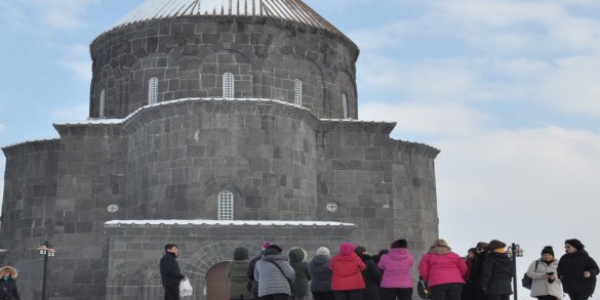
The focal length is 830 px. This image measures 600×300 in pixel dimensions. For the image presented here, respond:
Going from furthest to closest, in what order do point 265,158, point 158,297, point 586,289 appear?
point 265,158 > point 158,297 > point 586,289

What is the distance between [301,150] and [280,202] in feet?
7.19

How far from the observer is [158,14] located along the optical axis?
31413mm

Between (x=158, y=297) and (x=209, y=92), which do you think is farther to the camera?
(x=209, y=92)

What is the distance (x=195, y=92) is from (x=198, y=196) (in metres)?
5.02

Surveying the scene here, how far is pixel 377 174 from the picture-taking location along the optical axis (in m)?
29.8

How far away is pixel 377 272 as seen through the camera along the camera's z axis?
14.7 m

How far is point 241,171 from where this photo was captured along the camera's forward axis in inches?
1045

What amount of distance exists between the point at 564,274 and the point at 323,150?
1593cm

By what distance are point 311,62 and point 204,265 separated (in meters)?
10.9

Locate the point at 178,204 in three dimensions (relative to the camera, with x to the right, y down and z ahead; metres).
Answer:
(-3.84, 1.72, 26.25)

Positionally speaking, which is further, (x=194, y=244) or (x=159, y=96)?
(x=159, y=96)

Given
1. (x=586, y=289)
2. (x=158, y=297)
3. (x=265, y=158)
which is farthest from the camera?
(x=265, y=158)

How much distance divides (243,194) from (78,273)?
21.4ft

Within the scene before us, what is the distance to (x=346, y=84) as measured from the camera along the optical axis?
32.8 metres

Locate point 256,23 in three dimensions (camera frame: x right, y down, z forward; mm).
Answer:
(-1599, -4719, 30593)

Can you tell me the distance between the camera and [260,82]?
3014cm

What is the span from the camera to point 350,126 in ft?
98.6

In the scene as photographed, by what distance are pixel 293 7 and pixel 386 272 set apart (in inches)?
775

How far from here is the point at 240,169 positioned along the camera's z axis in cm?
2656

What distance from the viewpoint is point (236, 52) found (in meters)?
30.4

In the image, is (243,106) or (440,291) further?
(243,106)

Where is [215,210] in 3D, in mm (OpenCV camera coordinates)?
(-2659, 1911, 26197)
